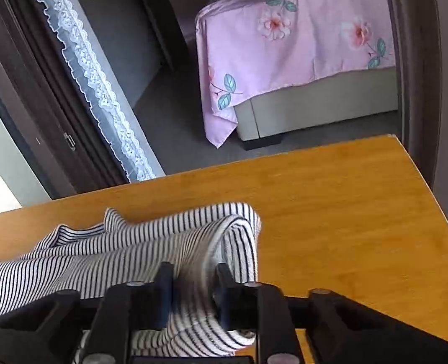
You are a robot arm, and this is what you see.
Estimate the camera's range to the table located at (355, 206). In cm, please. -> Roughly 23cm from the viewpoint.
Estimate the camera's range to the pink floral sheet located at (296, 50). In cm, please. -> Roughly 98cm from the viewpoint.
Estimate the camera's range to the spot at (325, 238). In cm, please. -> Roughly 22cm from the viewpoint.
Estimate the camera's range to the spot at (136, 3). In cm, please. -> Roughly 236cm from the viewpoint.
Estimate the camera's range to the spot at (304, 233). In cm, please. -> Roughly 23cm from the viewpoint.
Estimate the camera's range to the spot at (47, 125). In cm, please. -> Roughly 56cm from the viewpoint.
